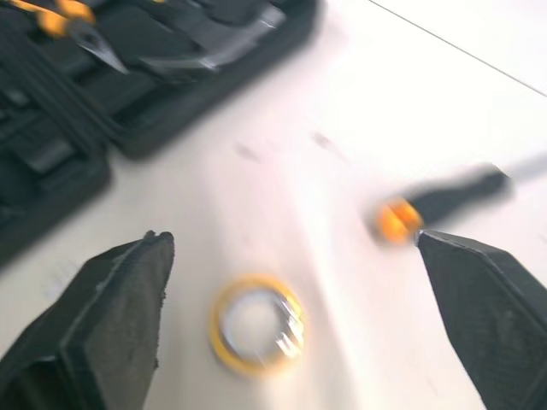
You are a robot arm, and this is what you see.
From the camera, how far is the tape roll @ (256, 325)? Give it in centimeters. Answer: 17.0 centimeters
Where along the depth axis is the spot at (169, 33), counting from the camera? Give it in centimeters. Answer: 23.8 centimeters
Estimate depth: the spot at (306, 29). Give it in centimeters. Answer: 24.7 centimeters
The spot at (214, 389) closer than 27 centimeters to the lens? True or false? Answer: True
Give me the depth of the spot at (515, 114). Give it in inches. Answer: 8.8 inches
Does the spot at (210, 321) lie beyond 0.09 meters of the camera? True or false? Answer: True
